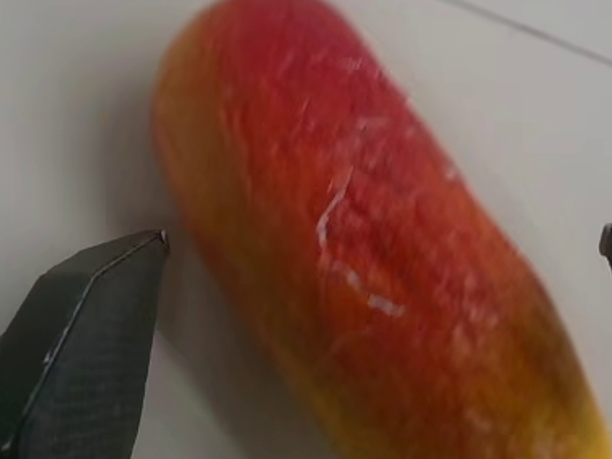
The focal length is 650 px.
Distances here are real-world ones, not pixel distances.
What's the straight distance from pixel <77, 295> over to pixel <542, 38>?
5.5 inches
Pixel <542, 38> vs pixel <100, 210>, which is nearer the lens?
pixel <100, 210>
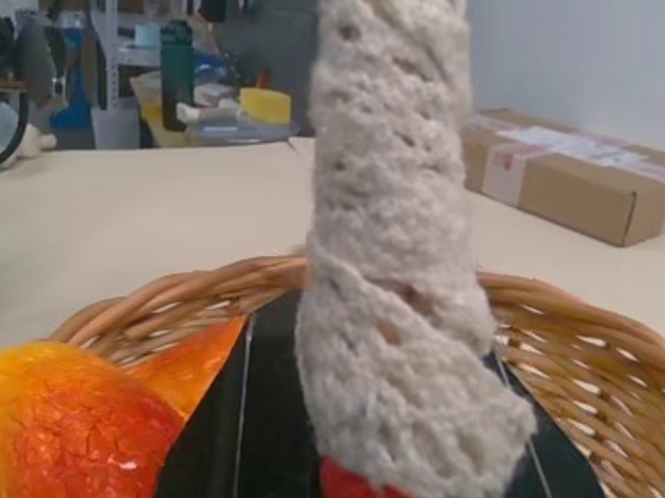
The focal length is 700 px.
What's the straight distance from pixel <657, 251> over to pixel <607, 329>?
15.7 inches
Pixel <133, 336> vs pixel <48, 89>, which is nearer the lens?
pixel <133, 336>
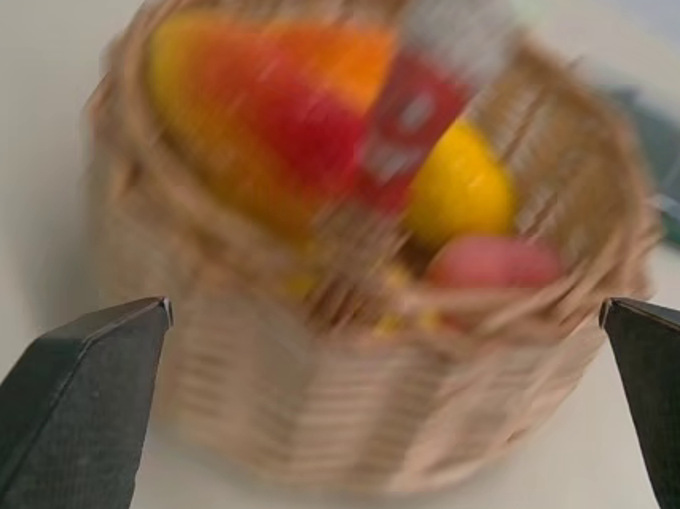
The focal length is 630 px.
What's the straight distance from pixel <312, 423> over to pixel <282, 105>?
3.6 inches
Pixel <75, 485> vs pixel <282, 105>, which is nearer the lens?
pixel <75, 485>
